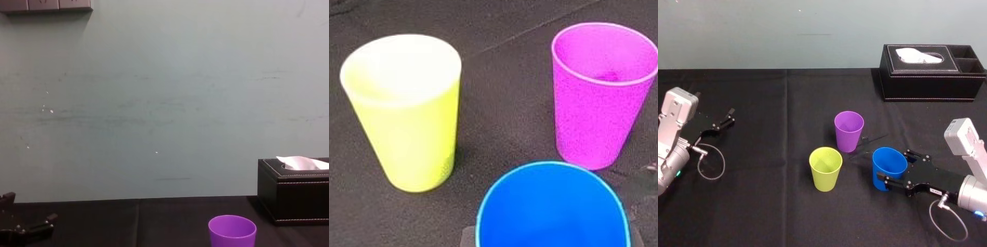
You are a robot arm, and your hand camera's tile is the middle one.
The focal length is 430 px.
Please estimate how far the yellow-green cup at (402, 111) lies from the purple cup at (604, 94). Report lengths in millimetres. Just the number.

107

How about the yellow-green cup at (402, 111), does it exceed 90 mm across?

No.

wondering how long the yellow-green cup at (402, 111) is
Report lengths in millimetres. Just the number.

94

